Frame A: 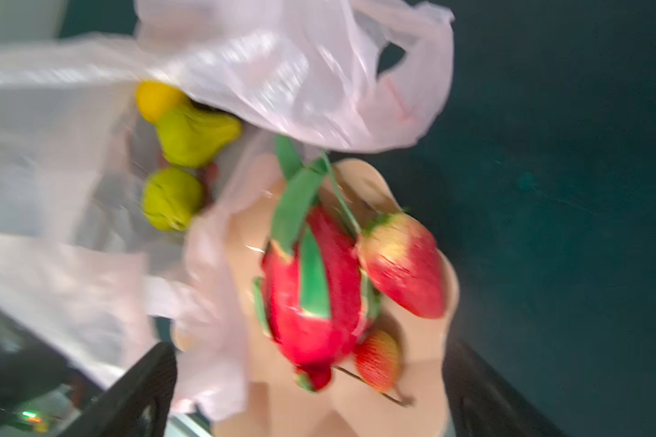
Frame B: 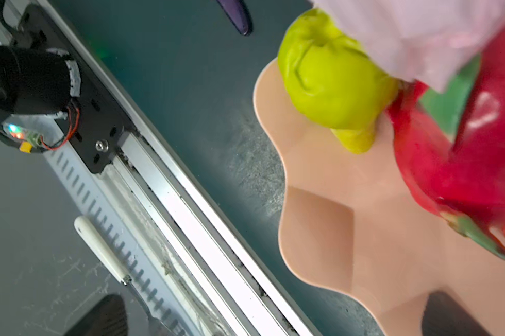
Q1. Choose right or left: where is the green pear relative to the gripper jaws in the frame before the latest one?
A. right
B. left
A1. B

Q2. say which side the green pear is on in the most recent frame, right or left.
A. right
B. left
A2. A

